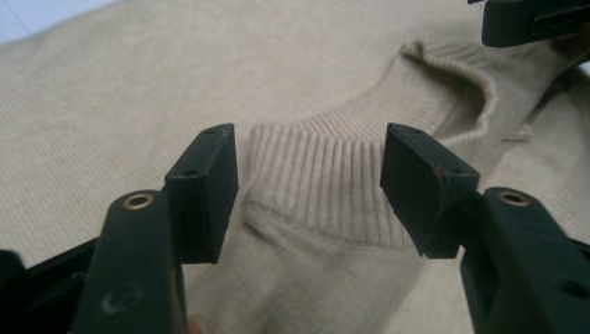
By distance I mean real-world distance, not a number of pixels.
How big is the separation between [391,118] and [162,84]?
0.121 metres

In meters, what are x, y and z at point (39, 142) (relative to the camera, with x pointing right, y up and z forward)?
(-0.103, 0.010, 0.121)

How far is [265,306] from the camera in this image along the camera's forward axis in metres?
0.106

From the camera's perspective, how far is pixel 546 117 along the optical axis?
0.204m

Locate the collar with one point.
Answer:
[313,173]

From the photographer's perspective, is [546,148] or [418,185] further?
[546,148]

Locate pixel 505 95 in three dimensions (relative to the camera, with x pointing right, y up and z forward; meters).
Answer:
(0.116, 0.040, 0.166)

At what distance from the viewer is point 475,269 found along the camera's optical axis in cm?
6.9

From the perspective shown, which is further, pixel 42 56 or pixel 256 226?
pixel 42 56

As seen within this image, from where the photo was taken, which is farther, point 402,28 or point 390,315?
point 402,28

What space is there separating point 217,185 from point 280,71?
0.106 m

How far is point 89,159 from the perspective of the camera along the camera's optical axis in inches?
4.78

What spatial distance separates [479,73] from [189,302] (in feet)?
0.608

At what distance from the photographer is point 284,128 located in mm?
139

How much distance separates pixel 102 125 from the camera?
0.425 ft

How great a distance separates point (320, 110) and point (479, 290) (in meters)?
0.114

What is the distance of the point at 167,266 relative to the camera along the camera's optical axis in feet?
0.173

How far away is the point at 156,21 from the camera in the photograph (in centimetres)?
16.2
